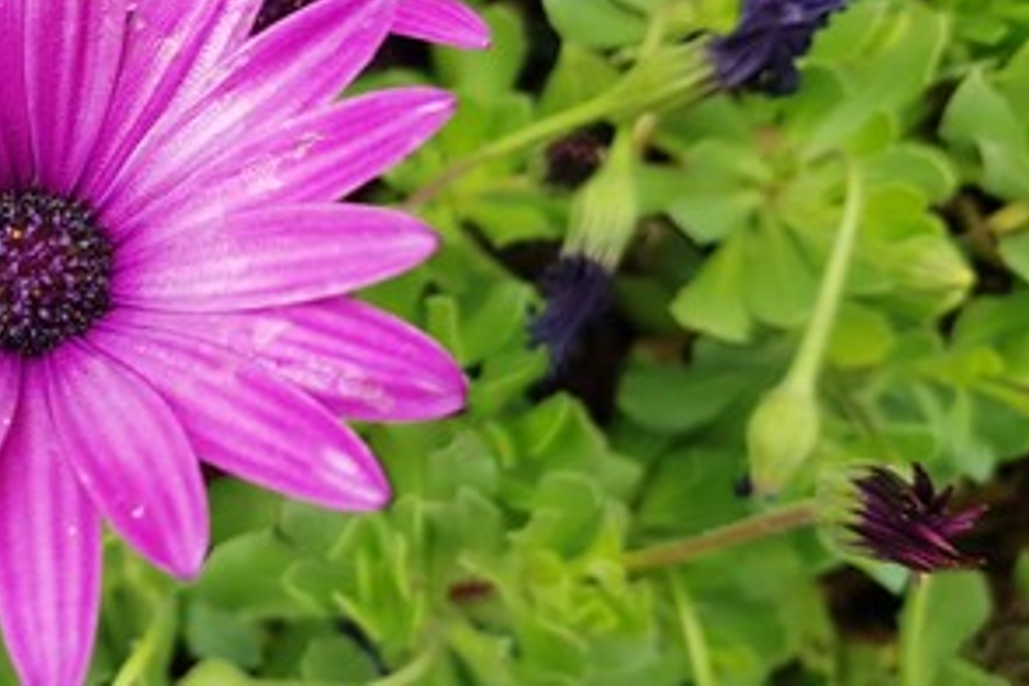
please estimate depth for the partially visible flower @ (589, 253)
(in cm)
25.6 cm
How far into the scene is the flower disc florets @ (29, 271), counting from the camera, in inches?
8.8 in
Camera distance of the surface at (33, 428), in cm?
21.1 cm
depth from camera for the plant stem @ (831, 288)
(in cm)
24.9 cm
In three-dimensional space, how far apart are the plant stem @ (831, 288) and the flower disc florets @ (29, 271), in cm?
7.2 cm
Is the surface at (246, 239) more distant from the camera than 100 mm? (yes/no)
Yes
